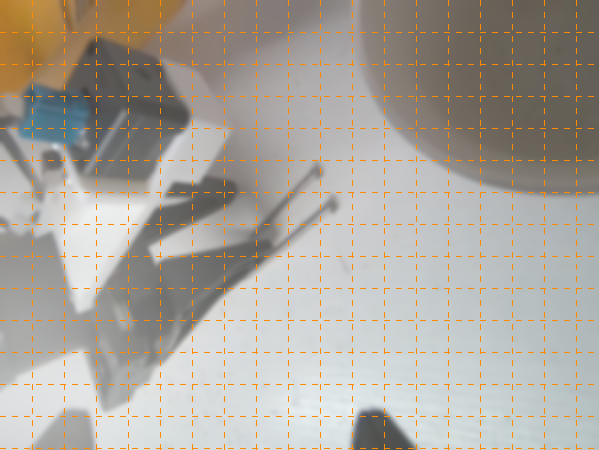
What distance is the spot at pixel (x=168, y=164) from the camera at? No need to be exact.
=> Depth: 0.14 meters.
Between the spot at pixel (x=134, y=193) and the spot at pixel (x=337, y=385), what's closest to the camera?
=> the spot at pixel (x=134, y=193)
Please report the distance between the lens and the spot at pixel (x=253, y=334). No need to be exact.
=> Roughly 0.27 meters from the viewpoint.
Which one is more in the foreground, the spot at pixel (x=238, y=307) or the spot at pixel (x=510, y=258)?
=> The spot at pixel (x=510, y=258) is in front.
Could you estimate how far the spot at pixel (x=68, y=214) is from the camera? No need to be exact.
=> 0.14 meters from the camera.
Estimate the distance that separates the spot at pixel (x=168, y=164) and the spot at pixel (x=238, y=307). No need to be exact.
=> About 0.15 meters apart.
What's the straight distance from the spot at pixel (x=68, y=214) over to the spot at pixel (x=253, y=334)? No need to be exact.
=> Roughly 0.15 meters.
